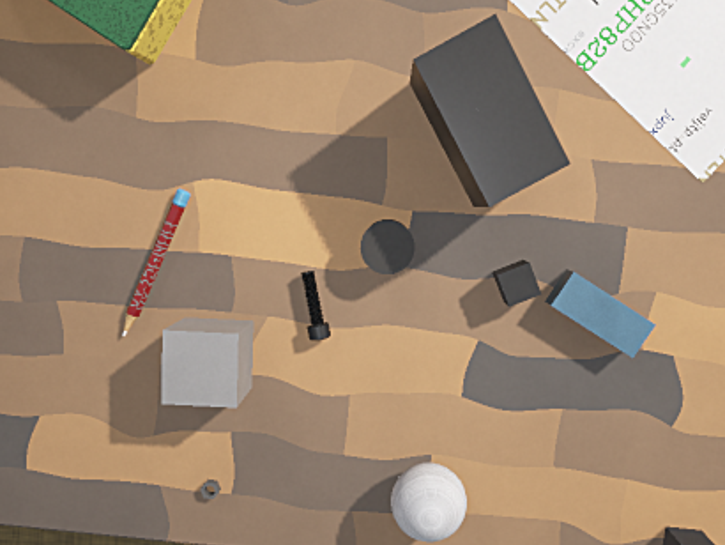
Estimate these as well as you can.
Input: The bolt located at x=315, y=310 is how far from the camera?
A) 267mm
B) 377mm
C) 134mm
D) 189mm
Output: B)
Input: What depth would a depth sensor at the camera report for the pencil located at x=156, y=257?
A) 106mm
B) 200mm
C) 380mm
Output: C)
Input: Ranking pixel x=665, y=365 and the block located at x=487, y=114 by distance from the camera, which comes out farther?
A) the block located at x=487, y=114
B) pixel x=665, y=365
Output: B)
